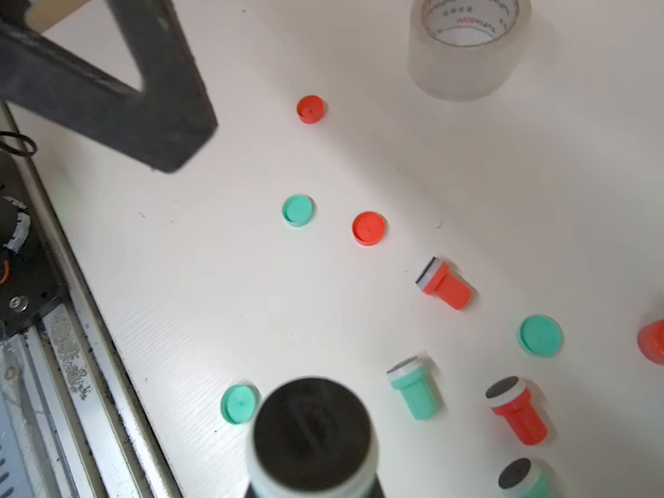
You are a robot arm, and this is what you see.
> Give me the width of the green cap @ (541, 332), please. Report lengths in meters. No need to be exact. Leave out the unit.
0.03
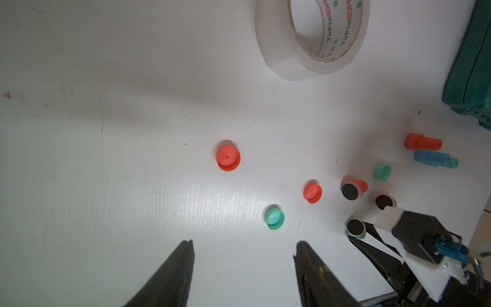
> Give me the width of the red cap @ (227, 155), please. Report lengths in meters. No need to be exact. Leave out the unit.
0.03
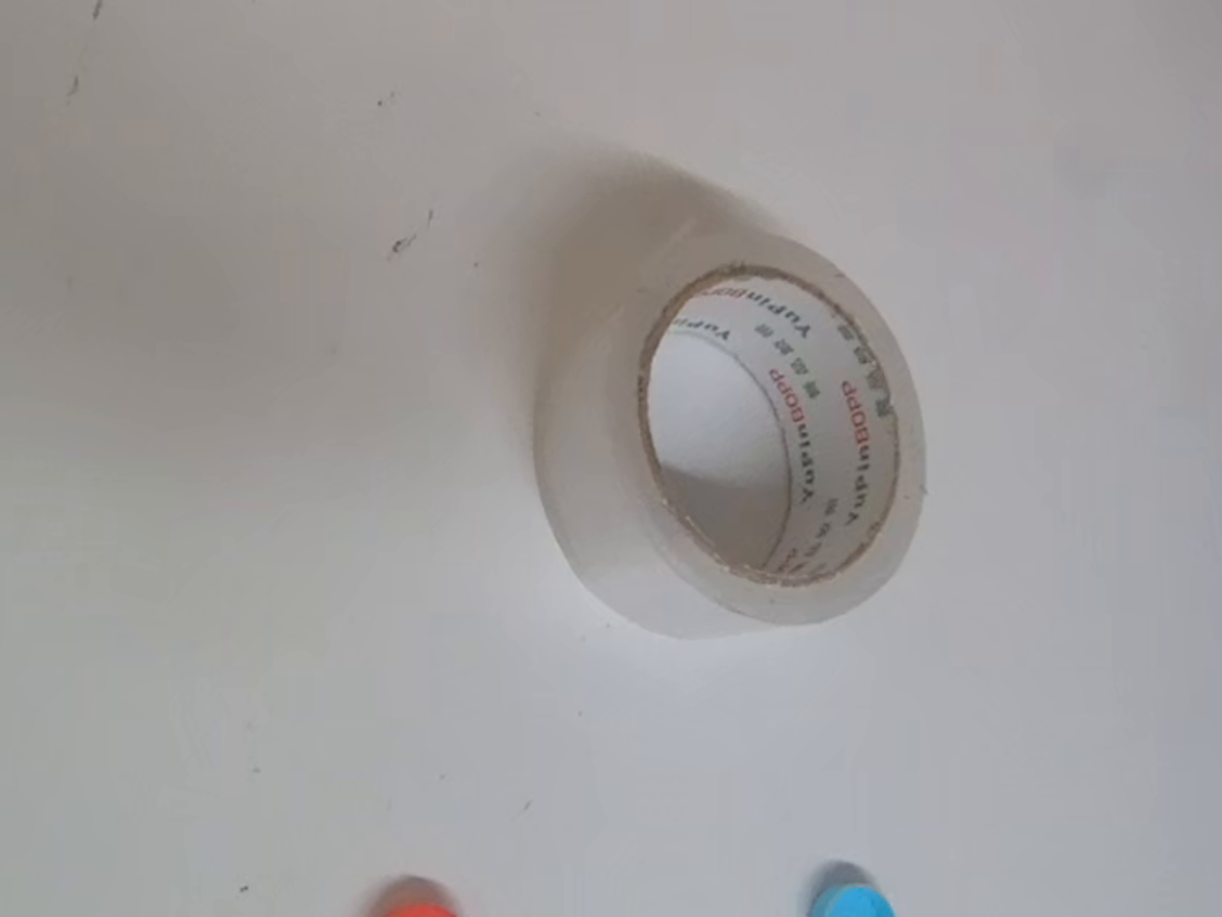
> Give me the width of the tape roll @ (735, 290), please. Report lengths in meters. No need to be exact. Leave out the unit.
0.10
